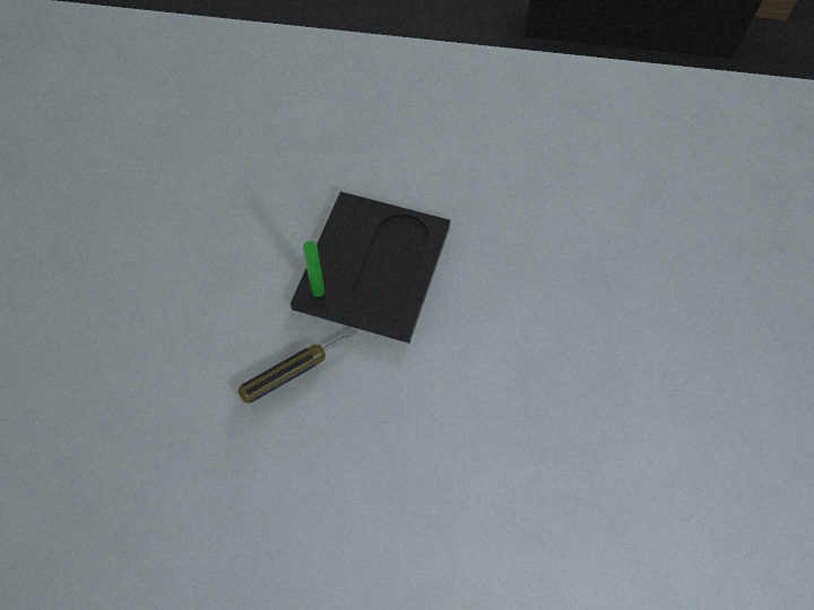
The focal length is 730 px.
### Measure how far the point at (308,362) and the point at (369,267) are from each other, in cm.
10.0

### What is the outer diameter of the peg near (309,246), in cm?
1.0

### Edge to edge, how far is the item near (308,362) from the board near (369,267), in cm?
0.5

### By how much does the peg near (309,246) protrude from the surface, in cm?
6.5

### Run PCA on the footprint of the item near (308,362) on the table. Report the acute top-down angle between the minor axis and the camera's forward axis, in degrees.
33

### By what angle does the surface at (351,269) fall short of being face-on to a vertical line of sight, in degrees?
0

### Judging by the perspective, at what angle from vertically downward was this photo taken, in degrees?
29

